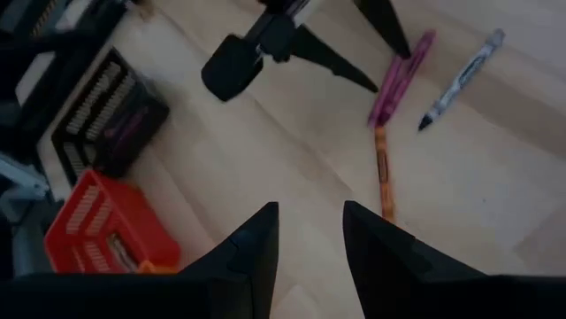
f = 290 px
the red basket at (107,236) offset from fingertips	24.0 cm left; 16.6 cm down; 21.7 cm forward.
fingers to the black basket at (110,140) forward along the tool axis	23.0 cm.
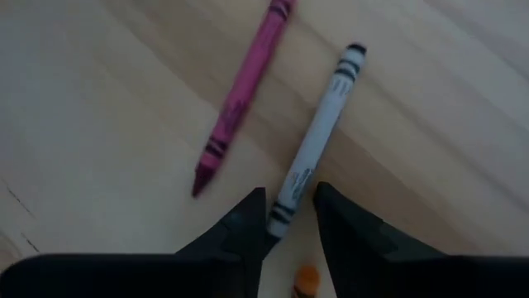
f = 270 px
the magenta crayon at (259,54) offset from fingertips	1.3 cm left; 5.4 cm up; 2.2 cm forward.
